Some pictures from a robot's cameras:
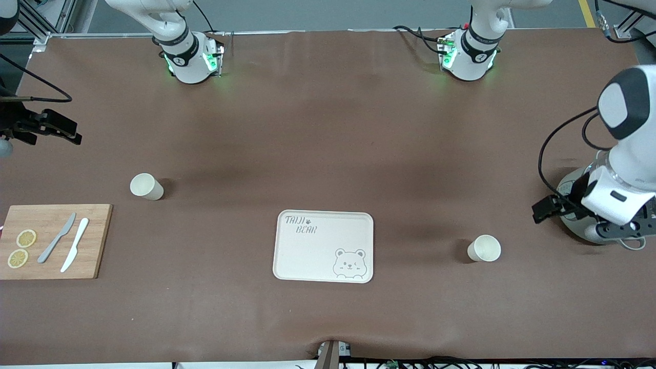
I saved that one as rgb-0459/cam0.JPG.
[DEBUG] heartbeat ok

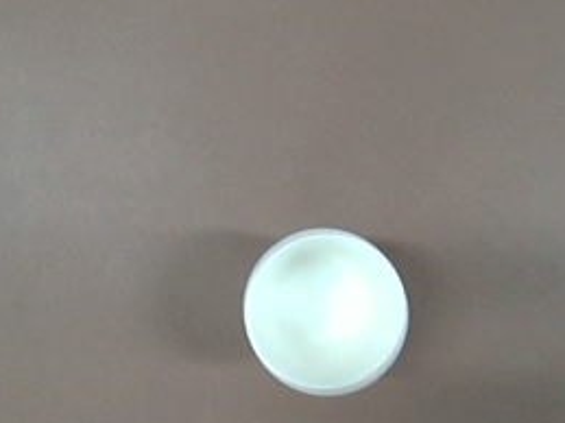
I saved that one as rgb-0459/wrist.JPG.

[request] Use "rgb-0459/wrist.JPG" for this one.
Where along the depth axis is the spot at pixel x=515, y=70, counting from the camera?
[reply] approx. 49.0 cm
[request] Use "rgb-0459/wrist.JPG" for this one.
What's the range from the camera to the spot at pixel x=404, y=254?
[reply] approx. 48.7 cm
